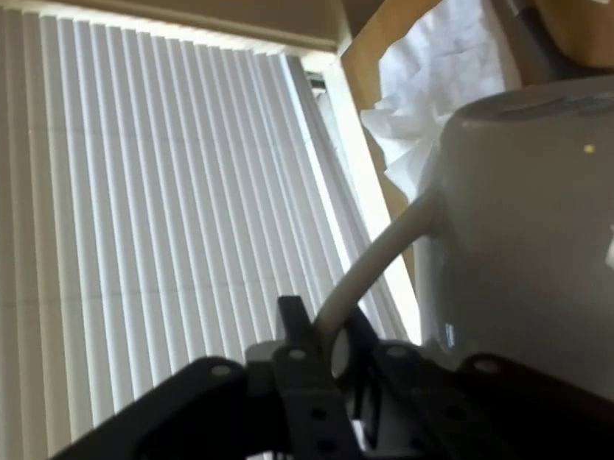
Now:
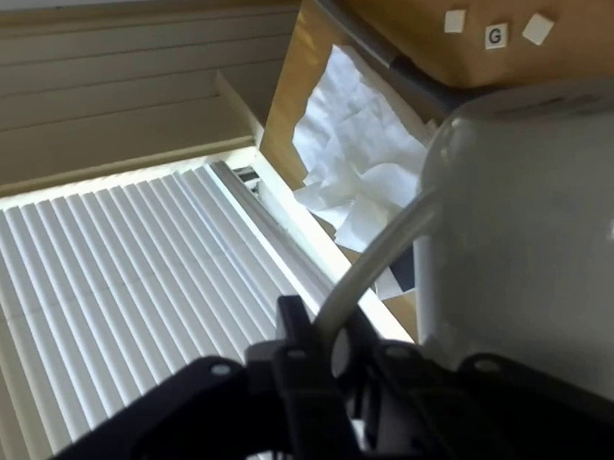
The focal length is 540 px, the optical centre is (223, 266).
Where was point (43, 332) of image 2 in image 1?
[78, 154]
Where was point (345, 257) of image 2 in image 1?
[382, 196]
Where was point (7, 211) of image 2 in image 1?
[76, 22]
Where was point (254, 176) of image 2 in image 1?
[321, 85]
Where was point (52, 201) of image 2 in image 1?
[123, 30]
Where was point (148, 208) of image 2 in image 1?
[213, 76]
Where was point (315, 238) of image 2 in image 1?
[358, 167]
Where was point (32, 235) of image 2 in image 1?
[94, 58]
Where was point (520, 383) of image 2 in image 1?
on the gripper
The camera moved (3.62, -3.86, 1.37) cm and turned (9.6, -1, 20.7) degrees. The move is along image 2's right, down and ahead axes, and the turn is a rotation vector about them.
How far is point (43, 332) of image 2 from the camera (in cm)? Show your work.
Match in image 1: (78, 154)
Lens distortion: small
Corrected for the turn = (78, 154) rotated by (-9.6, 1, -20.7) degrees = (76, 300)
Disparity in x = 76 - 43 = 33 px
Pixels from centre = 76 - 223 = -147 px
Depth = (focal length · move right - pixels from centre · move ahead) / disparity = (540 · 3.62 - (-147) · 1.37) / 33 = (1954.8 - (-201.39)) / 33 = 2156.19 / 33 = 65.3 cm
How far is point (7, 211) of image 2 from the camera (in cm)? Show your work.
Match in image 1: (76, 22)
Lens distortion: small
Corrected for the turn = (76, 22) rotated by (-9.6, 1, -20.7) degrees = (36, 184)
Disparity in x = 36 - 7 = 29 px
Pixels from centre = 36 - 223 = -187 px
Depth = (focal length · move right - pixels from centre · move ahead) / disparity = (540 · 3.62 - (-187) · 1.37) / 29 = (1954.8 - (-256.19)) / 29 = 2210.99 / 29 = 76.2 cm
